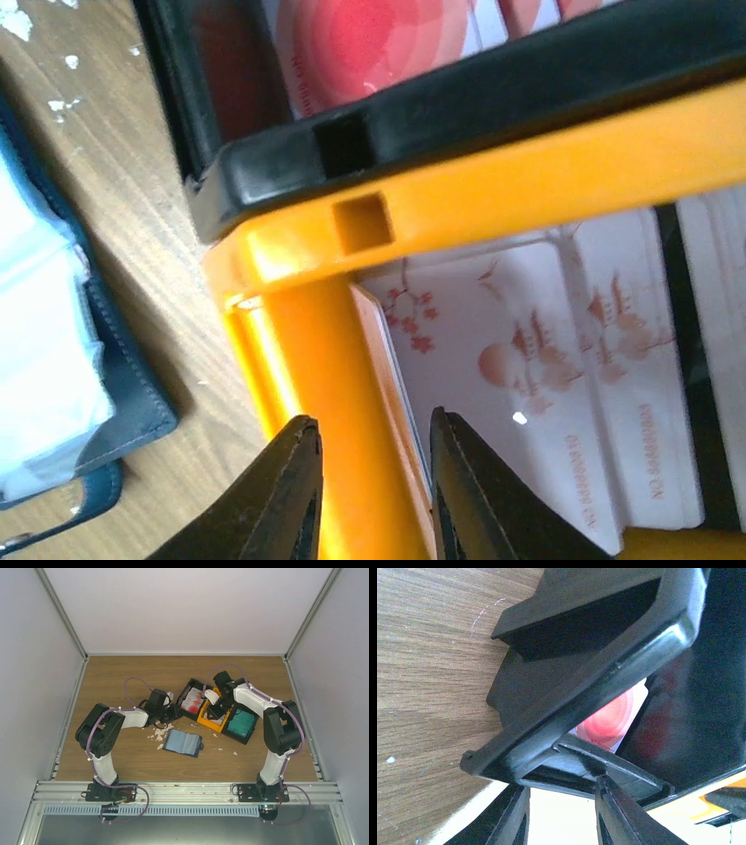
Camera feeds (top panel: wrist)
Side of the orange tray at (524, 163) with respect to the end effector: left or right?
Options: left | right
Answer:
right
